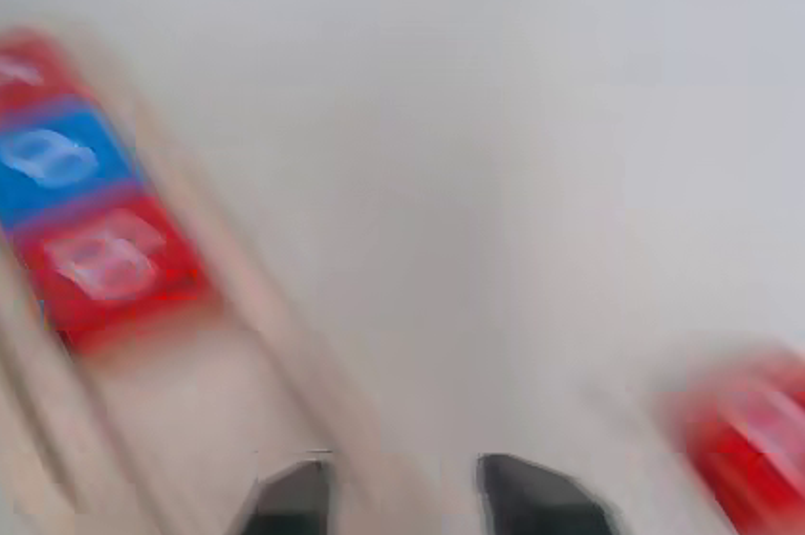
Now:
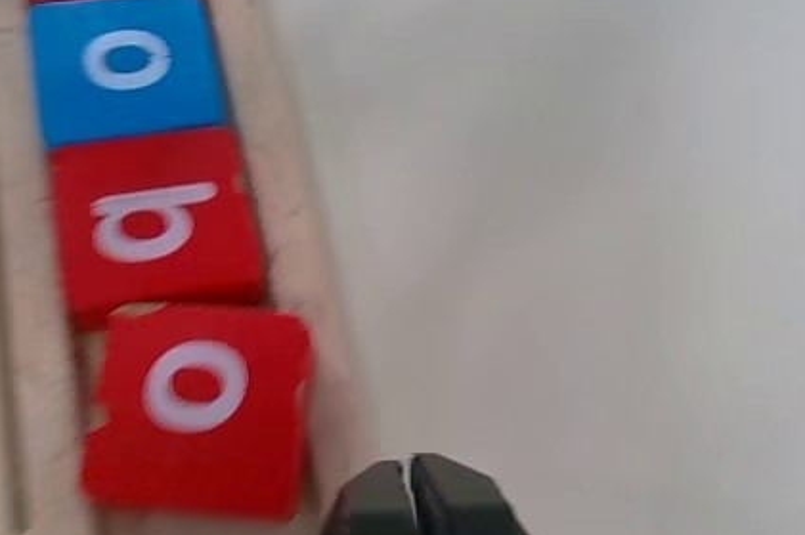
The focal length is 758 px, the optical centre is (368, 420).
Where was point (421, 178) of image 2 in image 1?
[294, 166]
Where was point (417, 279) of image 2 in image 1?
[316, 229]
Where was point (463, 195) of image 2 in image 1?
[329, 169]
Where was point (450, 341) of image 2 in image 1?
[354, 260]
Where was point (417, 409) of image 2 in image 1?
[347, 308]
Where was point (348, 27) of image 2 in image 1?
[205, 88]
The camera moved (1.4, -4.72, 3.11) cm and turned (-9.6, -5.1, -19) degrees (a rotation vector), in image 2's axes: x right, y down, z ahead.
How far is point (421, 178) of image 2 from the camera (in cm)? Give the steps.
In image 1: (294, 166)
Lens distortion: small
Corrected for the turn = (294, 166) rotated by (9.6, 5.1, 19) degrees = (473, 17)
Parallax in y = 17 - 178 = -161 px
Pixels from centre = 17 - 420 = -403 px
Depth = (focal length * move down - pixels from centre * move ahead) / parallax = (758 * (-4.72) - (-403) * 3.11) / (-161) = (-3577.76 - (-1253.33)) / (-161) = -2324.43 / (-161) = 14.4 cm
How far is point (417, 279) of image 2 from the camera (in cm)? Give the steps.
In image 1: (316, 229)
Lens distortion: small
Corrected for the turn = (316, 229) rotated by (9.6, 5.1, 19) degrees = (472, 93)
Parallax in y = 93 - 279 = -186 px
Pixels from centre = 93 - 420 = -327 px
Depth = (focal length * move down - pixels from centre * move ahead) / parallax = (758 * (-4.72) - (-327) * 3.11) / (-186) = (-3577.76 - (-1016.97)) / (-186) = -2560.79 / (-186) = 13.8 cm
